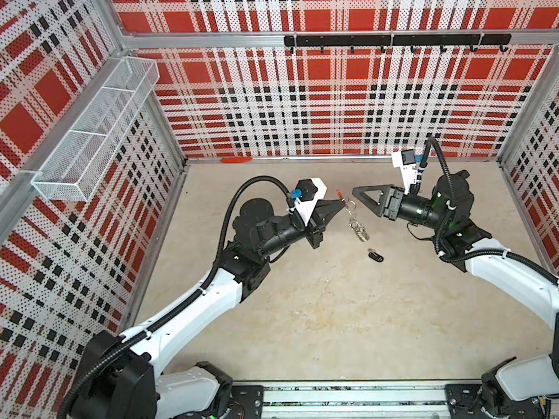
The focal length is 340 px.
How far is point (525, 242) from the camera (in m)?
1.022
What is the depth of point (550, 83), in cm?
100.0
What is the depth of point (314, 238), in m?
0.647
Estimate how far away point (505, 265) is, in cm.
54.4
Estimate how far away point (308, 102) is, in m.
1.120
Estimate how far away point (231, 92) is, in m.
1.083
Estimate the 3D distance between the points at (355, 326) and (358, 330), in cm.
1.2
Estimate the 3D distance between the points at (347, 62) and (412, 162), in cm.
46.6
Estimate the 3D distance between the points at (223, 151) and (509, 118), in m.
1.020
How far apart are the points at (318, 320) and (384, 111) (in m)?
0.701
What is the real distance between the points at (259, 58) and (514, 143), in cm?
89.9
